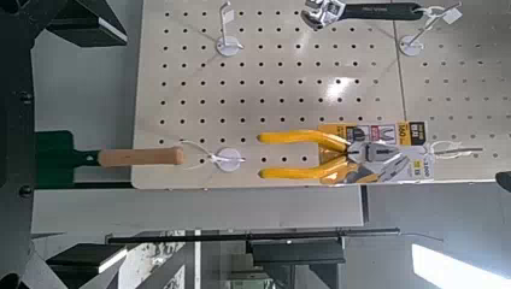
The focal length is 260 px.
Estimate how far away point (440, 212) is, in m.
2.345
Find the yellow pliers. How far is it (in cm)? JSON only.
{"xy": [338, 165], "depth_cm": 28.5}
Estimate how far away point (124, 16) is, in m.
0.442
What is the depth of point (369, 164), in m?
0.295
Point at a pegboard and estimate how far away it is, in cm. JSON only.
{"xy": [307, 78], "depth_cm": 39.2}
